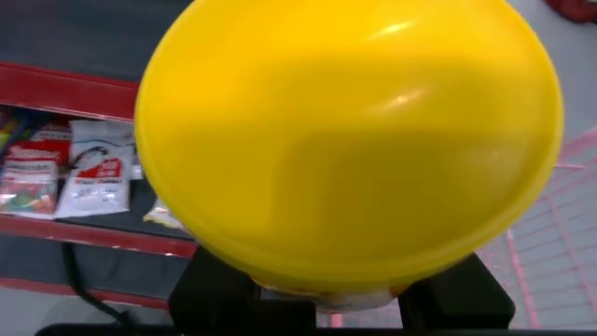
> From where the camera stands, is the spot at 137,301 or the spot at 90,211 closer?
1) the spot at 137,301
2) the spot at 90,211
2)
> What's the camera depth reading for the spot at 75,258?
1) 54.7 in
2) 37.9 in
2)
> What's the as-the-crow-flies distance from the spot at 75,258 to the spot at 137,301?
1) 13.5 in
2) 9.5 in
2)
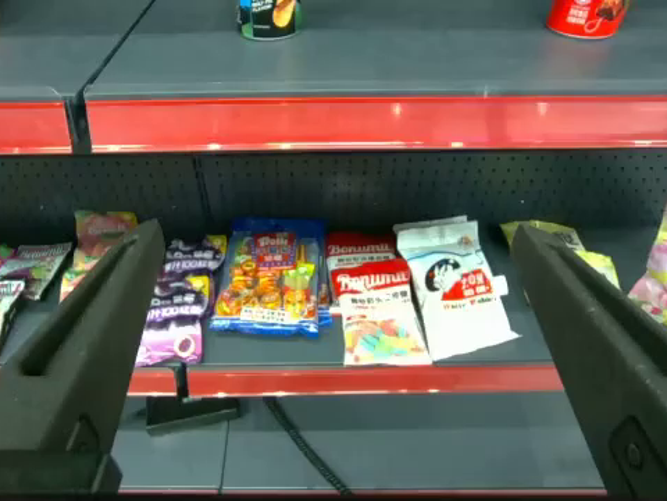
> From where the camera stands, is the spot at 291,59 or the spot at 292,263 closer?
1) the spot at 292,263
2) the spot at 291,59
2)
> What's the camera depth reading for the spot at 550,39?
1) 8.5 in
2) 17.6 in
2)
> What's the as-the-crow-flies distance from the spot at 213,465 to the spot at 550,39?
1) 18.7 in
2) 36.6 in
2)
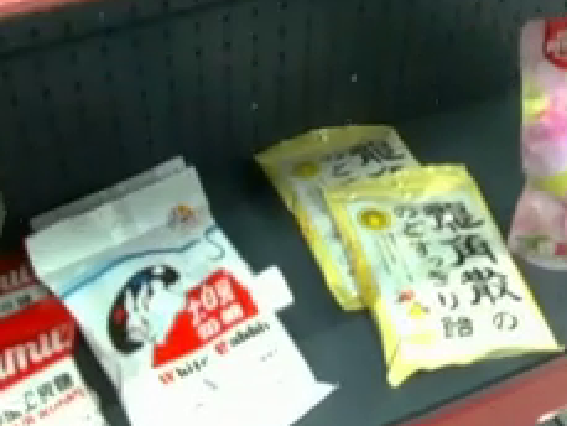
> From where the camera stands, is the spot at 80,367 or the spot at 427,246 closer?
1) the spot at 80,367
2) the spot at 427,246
1)
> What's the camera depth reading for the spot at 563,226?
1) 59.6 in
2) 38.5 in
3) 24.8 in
3)
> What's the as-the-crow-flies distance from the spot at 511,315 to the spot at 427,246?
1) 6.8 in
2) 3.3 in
2)
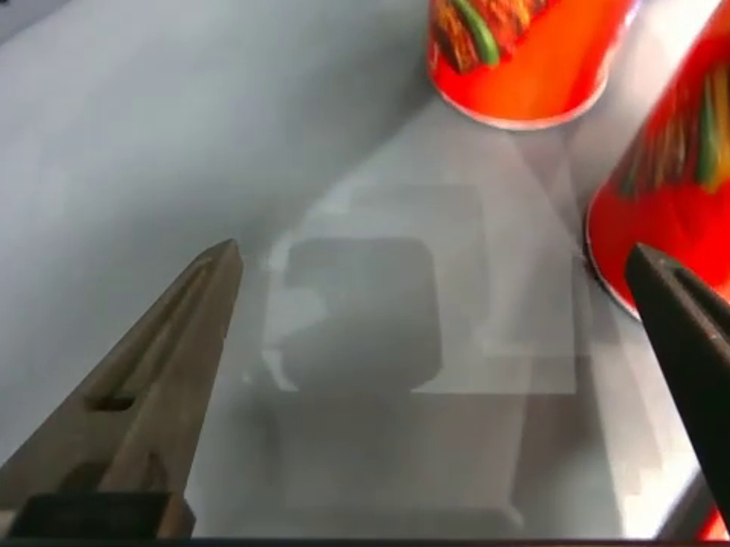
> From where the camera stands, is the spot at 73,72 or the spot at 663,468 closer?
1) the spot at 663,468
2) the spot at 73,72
1)
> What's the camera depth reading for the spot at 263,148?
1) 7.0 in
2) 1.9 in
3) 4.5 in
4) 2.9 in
1)
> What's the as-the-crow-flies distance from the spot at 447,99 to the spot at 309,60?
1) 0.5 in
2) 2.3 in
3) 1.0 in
2)
